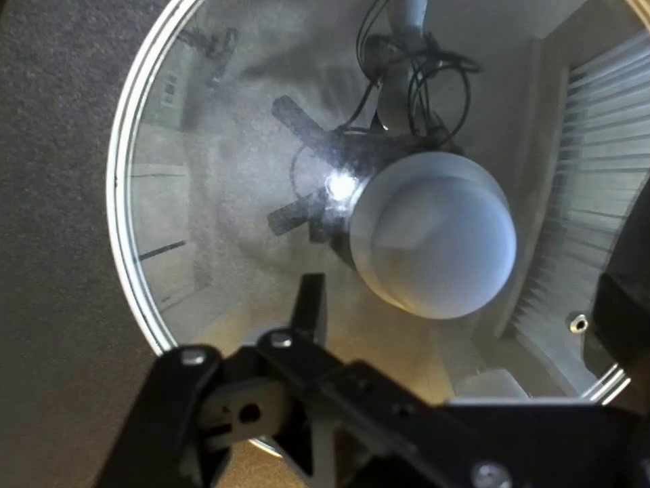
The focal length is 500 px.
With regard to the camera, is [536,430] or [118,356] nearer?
[536,430]

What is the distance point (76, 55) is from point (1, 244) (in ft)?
0.309

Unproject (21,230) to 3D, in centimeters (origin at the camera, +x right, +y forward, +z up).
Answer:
(-13.9, 24.2, 0.6)

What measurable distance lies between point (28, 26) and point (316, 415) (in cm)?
21.8

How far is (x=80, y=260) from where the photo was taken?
24.1 cm

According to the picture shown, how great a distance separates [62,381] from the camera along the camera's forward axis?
256mm

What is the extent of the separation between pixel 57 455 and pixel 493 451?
26.2 cm

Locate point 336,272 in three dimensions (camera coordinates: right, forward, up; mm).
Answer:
(6, 239, -14)

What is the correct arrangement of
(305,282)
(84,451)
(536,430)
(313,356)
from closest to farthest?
(536,430) < (313,356) < (305,282) < (84,451)

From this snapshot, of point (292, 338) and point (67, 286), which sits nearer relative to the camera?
point (292, 338)

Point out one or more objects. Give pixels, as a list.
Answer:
- lid (237, 270)
- round pale grey knob (432, 234)

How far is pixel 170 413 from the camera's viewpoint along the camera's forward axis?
0.093 meters

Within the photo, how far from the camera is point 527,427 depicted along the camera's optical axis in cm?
8.7

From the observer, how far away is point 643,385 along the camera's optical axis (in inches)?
4.95

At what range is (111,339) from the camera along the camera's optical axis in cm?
24.9

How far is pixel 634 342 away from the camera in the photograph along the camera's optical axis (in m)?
0.130

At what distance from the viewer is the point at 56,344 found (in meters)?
0.252

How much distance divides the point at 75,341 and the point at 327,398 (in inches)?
7.94
